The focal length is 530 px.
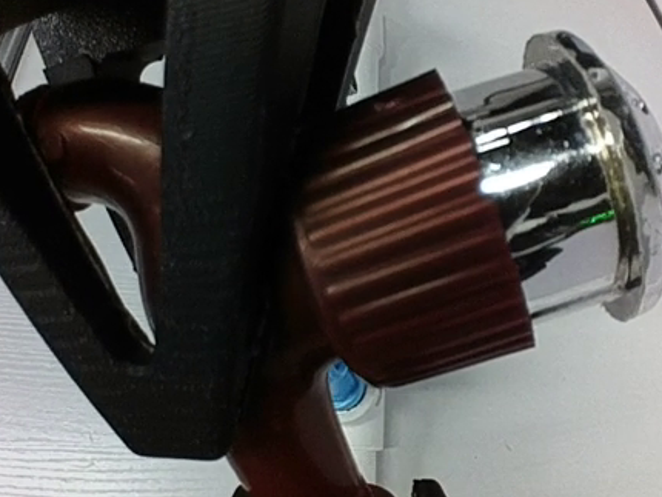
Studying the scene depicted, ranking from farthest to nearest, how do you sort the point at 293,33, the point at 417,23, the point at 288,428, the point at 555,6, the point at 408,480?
1. the point at 555,6
2. the point at 417,23
3. the point at 408,480
4. the point at 288,428
5. the point at 293,33

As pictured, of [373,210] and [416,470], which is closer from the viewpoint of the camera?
[373,210]

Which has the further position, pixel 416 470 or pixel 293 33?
pixel 416 470

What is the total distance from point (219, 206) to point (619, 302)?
5.4 cm

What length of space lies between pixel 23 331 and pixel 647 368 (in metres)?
0.450

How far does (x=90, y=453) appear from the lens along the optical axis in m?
0.283

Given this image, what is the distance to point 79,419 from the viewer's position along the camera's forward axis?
28.9 centimetres

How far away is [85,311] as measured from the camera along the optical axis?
0.179 feet

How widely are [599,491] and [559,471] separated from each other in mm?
39

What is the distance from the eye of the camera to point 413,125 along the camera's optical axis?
0.058 meters

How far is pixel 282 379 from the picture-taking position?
67 millimetres

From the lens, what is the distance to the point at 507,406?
0.331 metres

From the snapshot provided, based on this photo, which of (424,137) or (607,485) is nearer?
(424,137)

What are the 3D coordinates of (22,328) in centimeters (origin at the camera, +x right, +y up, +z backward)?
(-20.2, -5.3, -30.5)

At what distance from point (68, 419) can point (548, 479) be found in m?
0.313

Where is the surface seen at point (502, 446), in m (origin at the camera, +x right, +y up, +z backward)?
(0.112, -0.131, -0.320)

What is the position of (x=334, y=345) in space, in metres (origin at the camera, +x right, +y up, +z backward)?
(0.000, -0.011, -0.062)

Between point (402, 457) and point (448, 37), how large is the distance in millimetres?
366

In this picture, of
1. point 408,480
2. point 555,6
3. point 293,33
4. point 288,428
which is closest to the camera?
point 293,33

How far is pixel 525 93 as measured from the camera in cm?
6.0

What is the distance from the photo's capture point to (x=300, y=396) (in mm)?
70

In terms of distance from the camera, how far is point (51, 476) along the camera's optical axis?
272 millimetres
